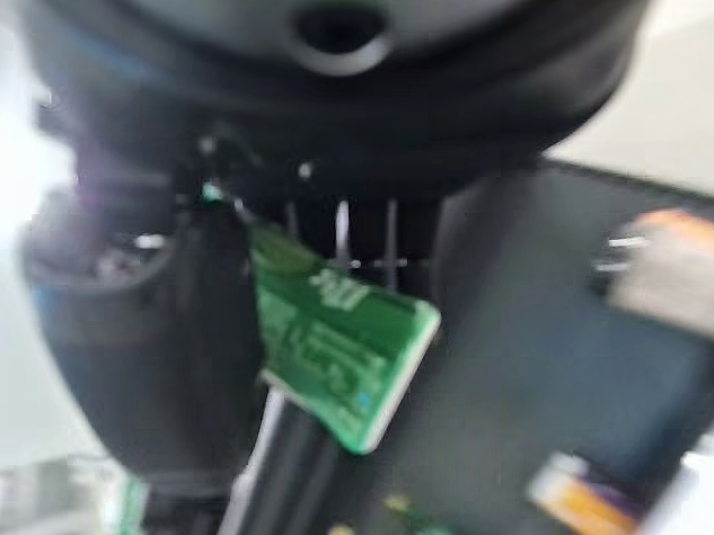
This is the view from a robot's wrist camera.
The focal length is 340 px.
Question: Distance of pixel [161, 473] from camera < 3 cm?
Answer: Nope.

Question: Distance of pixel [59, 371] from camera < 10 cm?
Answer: Yep.

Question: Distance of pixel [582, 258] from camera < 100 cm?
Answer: Yep.

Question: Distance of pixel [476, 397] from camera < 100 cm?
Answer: Yep.

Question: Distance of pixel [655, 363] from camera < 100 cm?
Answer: Yep.

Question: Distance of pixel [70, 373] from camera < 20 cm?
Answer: Yep.

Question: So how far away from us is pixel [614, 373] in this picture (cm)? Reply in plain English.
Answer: The range from the camera to pixel [614, 373] is 43.5 cm.

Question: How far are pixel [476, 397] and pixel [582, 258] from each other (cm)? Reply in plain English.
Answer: Taking depth into account, pixel [476, 397] and pixel [582, 258] are 26.4 cm apart.

